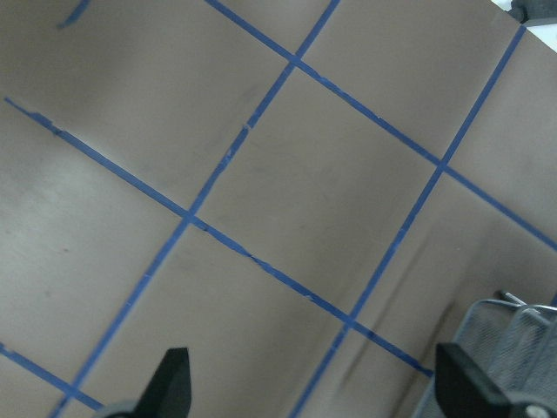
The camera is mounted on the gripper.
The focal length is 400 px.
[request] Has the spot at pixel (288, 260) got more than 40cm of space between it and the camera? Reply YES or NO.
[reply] YES
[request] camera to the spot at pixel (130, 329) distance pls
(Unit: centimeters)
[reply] Roughly 47.8cm.
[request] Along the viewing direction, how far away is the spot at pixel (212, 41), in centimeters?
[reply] It's 50.3cm away.
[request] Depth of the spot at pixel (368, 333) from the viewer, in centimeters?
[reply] Roughly 51.4cm.
